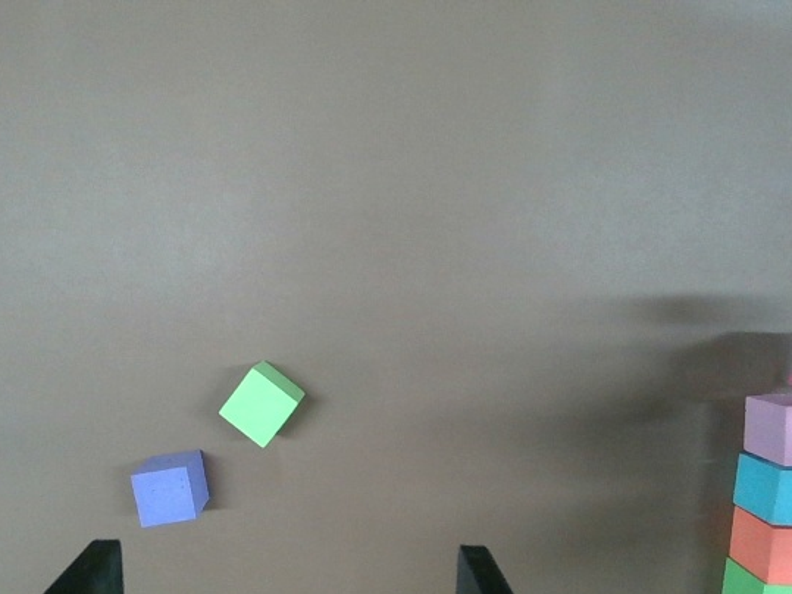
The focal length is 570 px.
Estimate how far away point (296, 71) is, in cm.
59.2
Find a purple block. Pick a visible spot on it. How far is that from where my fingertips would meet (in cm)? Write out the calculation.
Where the fingertips would meet: pixel (290, 574), depth ~ 16.4 cm
Purple block: pixel (169, 484), depth ~ 60.2 cm
Ahead = object depth - fingertip depth = 60.2 - 16.4 = 43.8 cm
Right of the fingertips ~ -15.6 cm
Down from the fingertips ~ 7.0 cm
Straight-line distance = sqrt(ahead**2 + right**2 + down**2) = sqrt(43.8**2 + (-15.6)**2 + 7.0**2) = 47.0 cm
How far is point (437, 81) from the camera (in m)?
0.588
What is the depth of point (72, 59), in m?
0.599
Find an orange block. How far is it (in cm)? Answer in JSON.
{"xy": [760, 547], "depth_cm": 59.8}
